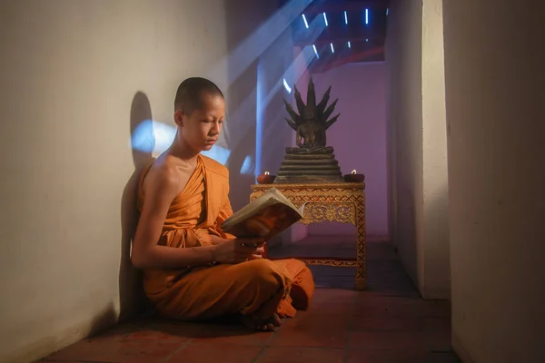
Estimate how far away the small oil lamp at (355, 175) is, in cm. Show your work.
Opposite edges: (343, 176), (364, 177)
True size ≈ 16.8 cm
Size in the image = √((364 − 343)² + (177 − 176)²) = 21 px
Focal length ≈ 460 px
Depth = focal length × true size / size in the image = 460 × 16.8 / 21 = 368.0 cm
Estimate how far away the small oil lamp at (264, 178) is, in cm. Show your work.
Opposite edges: (256, 177), (275, 177)
True size ≈ 15.9 cm
Size in the image = 275 − 256 = 19 px
Depth = focal length × true size / size in the image = 460 × 15.9 / 19 = 384.9 cm
